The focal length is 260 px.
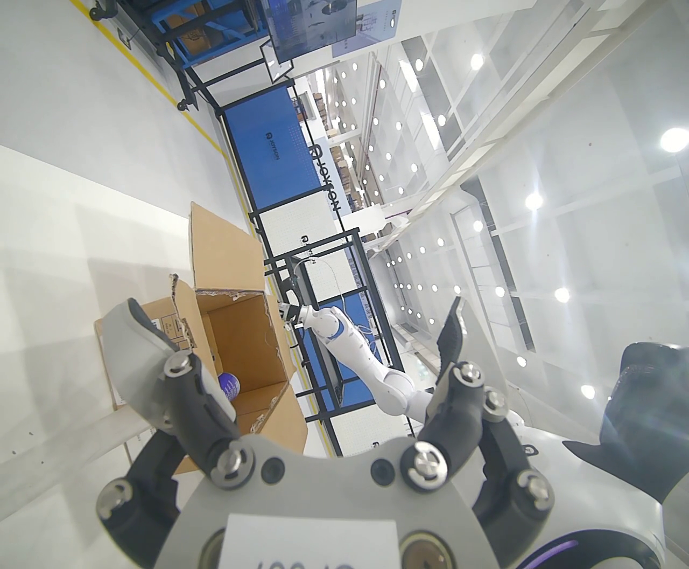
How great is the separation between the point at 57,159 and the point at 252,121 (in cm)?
290.5

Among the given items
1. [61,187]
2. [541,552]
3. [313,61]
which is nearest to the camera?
[541,552]

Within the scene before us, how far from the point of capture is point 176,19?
2.099 meters

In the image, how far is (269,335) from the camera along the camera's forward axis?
0.628 m

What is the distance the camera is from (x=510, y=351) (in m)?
5.026

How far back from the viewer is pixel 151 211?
0.547m

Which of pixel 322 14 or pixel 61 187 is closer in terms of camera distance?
pixel 61 187

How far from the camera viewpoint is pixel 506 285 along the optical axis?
4.847 meters

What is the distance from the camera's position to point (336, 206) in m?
3.412

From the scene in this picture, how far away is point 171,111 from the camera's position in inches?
86.20

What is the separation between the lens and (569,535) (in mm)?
308

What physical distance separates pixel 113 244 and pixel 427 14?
433.1cm

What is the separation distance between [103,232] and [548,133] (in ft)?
18.750

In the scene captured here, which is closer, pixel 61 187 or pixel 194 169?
pixel 61 187

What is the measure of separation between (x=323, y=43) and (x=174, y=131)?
5.461 feet

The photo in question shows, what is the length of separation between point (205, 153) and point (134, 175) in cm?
140.0

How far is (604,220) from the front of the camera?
3432 mm

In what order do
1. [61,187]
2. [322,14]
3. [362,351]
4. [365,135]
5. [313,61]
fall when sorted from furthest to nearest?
[365,135] → [313,61] → [322,14] → [362,351] → [61,187]

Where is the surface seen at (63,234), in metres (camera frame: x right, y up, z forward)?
(-0.373, 0.077, 0.338)

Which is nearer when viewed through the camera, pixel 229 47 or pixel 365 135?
pixel 229 47

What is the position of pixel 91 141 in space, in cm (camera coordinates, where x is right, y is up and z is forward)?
(-121.4, 75.3, 121.9)

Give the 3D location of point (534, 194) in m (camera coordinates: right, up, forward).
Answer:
(3.454, 1.598, 4.176)

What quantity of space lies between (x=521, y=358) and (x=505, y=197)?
3075 millimetres
